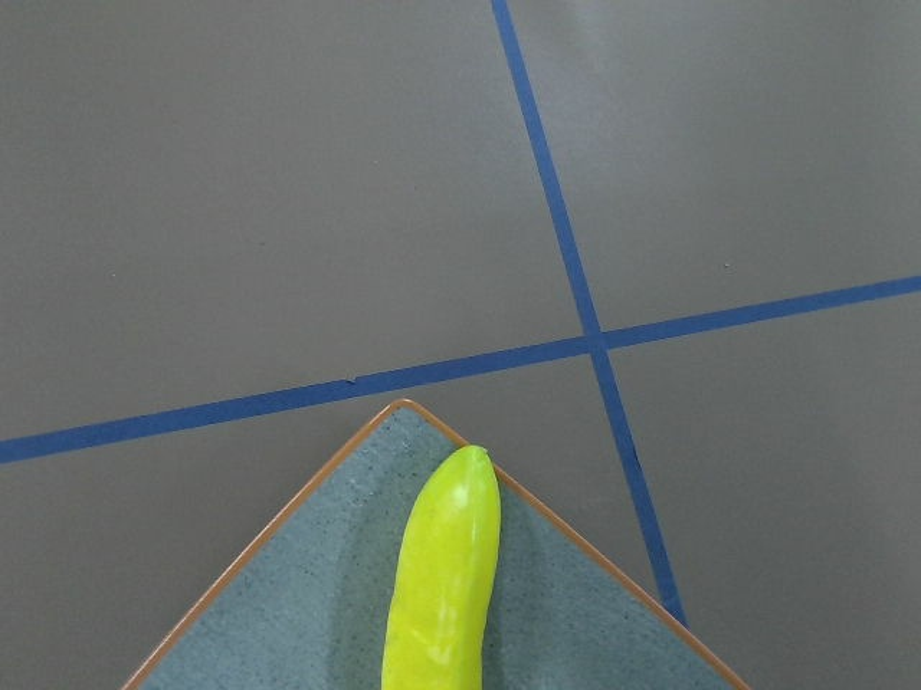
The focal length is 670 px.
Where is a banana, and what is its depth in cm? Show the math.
Position in the image: (449, 549)
Opposite edges: (397, 563), (494, 575)
Span in pixels = √((494 − 397)² + (575 − 563)²) = 98 px
Real span ≈ 3.7 cm
Depth = focal length × real span ÷ span in pixels = 670 × 3.7 ÷ 98 = 25.3 cm
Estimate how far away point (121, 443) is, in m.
0.307
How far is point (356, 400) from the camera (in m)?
0.335
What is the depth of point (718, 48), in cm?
44.6
